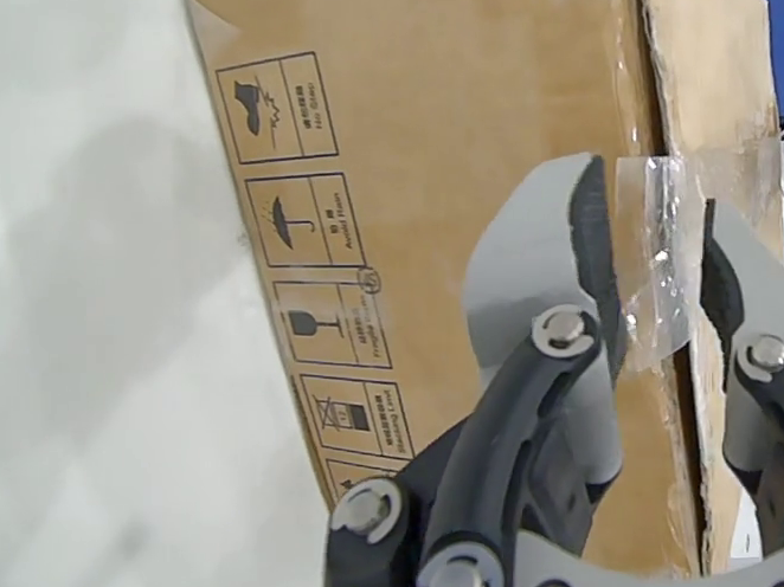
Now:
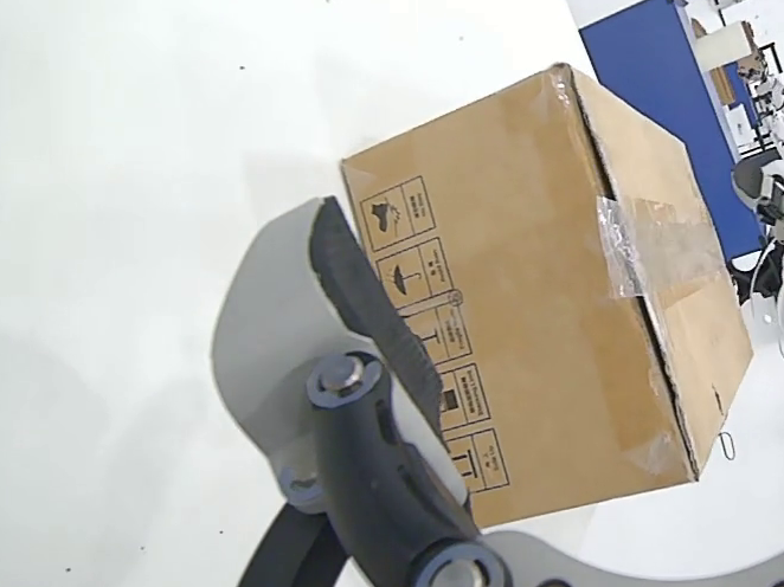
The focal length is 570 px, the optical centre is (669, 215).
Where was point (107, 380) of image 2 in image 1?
out of view
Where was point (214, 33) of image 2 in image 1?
out of view
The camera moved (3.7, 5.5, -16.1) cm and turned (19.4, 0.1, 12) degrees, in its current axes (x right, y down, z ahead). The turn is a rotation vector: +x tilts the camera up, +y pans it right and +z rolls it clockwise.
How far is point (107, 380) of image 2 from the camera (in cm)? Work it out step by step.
In image 1: out of view, so can't triangulate
Depth by eye ≈ 19.6 cm
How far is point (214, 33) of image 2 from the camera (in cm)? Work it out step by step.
In image 1: out of view, so can't triangulate
Depth by eye ≈ 29.2 cm
